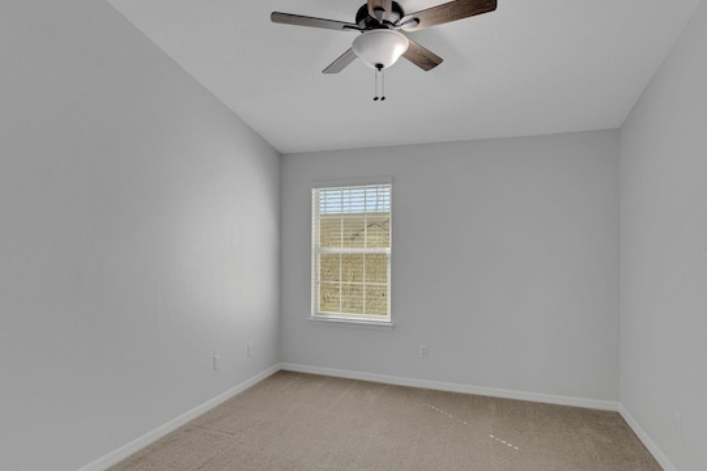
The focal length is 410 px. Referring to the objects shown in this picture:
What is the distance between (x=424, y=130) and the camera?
12.9ft

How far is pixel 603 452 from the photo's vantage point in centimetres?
280

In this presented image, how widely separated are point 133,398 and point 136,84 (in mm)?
2108

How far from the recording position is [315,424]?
312 centimetres

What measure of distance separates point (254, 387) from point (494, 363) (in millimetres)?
2318

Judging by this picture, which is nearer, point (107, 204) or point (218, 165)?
point (107, 204)

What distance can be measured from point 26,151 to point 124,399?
160 centimetres

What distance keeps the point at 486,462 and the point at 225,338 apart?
228 centimetres

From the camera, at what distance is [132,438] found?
2588 mm

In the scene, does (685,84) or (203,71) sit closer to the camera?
(685,84)

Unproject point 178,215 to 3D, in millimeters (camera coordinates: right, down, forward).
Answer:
(-1343, -153, 3075)

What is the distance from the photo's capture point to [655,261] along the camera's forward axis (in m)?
2.82

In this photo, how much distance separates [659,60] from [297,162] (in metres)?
3.20

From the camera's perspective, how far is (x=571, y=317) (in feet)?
12.3

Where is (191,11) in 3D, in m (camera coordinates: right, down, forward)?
(-1.02, -1.40, 2.57)

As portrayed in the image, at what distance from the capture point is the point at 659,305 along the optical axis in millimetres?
2742

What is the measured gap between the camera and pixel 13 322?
6.30 ft

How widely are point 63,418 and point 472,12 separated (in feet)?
9.75

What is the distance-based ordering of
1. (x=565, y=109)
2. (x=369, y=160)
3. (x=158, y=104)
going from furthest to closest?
(x=369, y=160) > (x=565, y=109) > (x=158, y=104)

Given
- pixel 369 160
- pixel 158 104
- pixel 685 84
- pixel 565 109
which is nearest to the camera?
pixel 685 84

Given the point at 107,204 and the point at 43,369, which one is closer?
the point at 43,369

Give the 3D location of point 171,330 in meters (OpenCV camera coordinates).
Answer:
(-1.36, 0.71, 2.96)

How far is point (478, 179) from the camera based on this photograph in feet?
13.2
